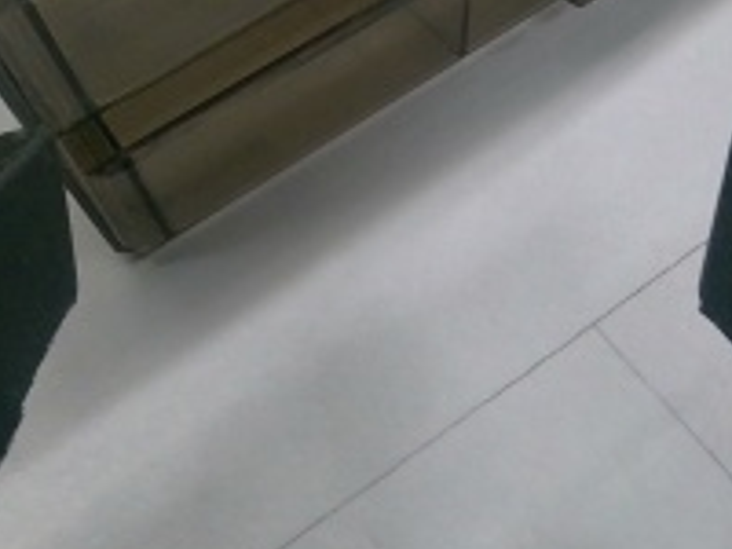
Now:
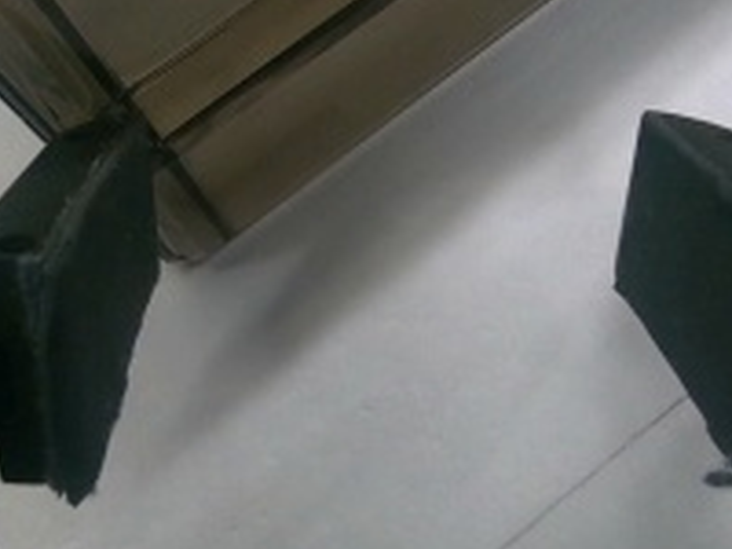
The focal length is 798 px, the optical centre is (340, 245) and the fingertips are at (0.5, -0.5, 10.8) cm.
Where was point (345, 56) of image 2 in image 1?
[273, 100]
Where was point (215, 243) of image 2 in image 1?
[157, 240]
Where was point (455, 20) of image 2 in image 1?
[364, 80]
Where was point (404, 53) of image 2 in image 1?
[321, 102]
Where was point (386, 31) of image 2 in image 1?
[306, 83]
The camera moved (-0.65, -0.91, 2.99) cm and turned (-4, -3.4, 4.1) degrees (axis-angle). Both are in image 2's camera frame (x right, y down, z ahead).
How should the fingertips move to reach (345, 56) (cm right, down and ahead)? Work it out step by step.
Match in image 1: (273, 100)
Lens distortion: small
Without the rotation = (273, 100) rotated by (4, 3.4, -4.1) degrees = (308, 46)
Parallax in x = 308 - 345 = -37 px
Pixels from centre = 308 - 340 = -32 px
Depth = (focal length · move right - pixels from centre · move ahead) / parallax = (798 · (-0.65) - (-32) · 2.99) / (-37) = (-518.7 - (-95.68)) / (-37) = -423.02 / (-37) = 11.4 cm
Right of the camera = (x - centre x) · depth / focal length = (345 - 340) · 11.4 / 798 = 0.1 cm
Down from the camera = (y - centre y) · depth / focal length = (56 - 245) · 11.4 / 798 = -2.7 cm
Offset = (right, down, depth) - fingertips = (0.1, -2.7, 11.4) - (0.5, -0.5, 10.8) = (-0.4, -2.2, 0.6) cm
Is that point where the fingertips would close? no
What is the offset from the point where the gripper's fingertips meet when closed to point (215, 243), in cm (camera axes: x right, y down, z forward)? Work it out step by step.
Match in image 1: (157, 240)
Lens distortion: small
Without the rotation = (157, 240) rotated by (4, 3.4, -4.1) degrees = (204, 196)
Parallax in y = 196 - 243 = -47 px
Pixels from centre = 196 - 245 = -49 px
Depth = (focal length · move down - pixels from centre · move ahead) / parallax = (798 · (-0.91) - (-49) · 2.99) / (-47) = (-726.18 - (-146.51)) / (-47) = -579.67 / (-47) = 12.3 cm
Right of the camera = (x - centre x) · depth / focal length = (215 - 340) · 12.3 / 798 = -1.9 cm
Down from the camera = (y - centre y) · depth / focal length = (243 - 245) · 12.3 / 798 = 0.0 cm
Offset = (right, down, depth) - fingertips = (-1.9, 0.0, 12.3) - (0.5, -0.5, 10.8) = (-2.4, 0.5, 1.5) cm
Is that point where the fingertips would close? maybe
